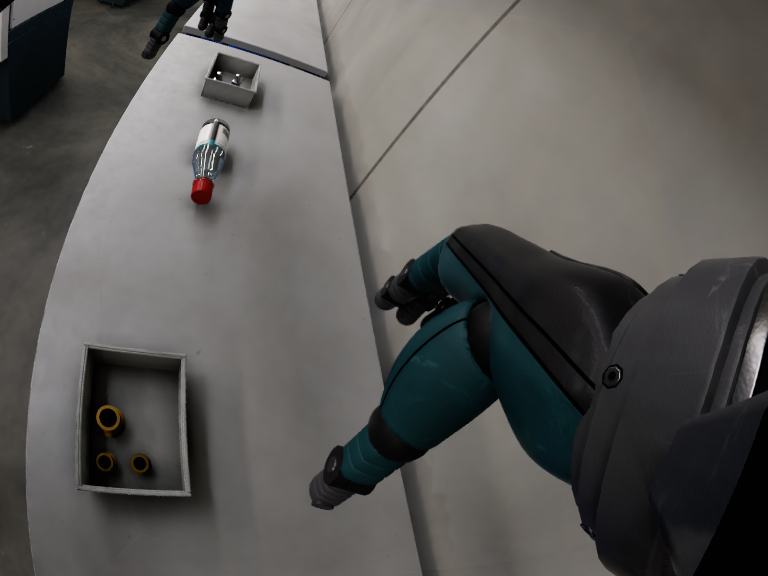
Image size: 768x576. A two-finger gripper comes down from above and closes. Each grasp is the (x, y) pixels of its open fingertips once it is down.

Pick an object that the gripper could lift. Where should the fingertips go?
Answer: [[183, 192], [216, 199]]

